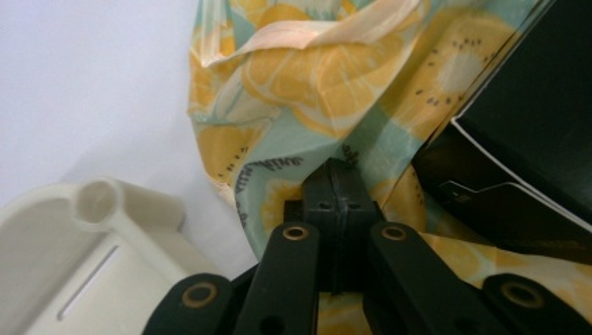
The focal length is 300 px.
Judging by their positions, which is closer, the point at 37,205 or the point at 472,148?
the point at 472,148

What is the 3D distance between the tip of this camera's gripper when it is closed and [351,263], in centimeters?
4.0

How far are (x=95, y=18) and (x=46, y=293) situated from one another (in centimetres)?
13.0

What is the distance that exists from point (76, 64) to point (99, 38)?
0.69 inches

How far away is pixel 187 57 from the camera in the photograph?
5.47 inches

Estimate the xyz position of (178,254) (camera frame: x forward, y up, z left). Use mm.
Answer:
(102, -29, 40)

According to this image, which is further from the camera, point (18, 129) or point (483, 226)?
point (18, 129)

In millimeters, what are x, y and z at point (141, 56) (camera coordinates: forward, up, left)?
(143, 53, 73)

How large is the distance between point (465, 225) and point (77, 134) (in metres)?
0.16

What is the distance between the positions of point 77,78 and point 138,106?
39 mm

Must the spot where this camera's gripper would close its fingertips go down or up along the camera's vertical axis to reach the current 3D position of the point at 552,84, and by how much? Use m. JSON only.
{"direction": "up", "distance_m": 0.024}

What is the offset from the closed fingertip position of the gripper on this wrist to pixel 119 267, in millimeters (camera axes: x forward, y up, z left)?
(4, -32, 79)

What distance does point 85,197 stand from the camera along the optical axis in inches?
3.43

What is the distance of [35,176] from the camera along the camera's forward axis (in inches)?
5.35

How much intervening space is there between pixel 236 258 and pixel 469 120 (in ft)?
0.30

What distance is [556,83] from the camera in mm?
61

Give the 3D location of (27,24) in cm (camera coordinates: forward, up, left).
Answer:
(15.8, 7.5, 14.1)

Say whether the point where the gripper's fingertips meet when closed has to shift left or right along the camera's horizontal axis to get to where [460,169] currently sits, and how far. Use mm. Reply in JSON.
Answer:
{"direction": "right", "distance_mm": 32}

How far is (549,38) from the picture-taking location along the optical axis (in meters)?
0.06

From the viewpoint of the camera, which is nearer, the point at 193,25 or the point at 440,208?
the point at 440,208

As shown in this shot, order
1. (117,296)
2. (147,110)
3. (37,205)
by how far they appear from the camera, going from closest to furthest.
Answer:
1. (37,205)
2. (117,296)
3. (147,110)

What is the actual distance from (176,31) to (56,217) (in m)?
0.10

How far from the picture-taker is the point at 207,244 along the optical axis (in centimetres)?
11.8

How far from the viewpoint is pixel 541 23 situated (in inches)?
2.54

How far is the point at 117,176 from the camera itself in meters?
0.13

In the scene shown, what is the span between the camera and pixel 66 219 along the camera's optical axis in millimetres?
101

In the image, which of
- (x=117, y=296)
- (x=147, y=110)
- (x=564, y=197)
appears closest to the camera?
(x=564, y=197)
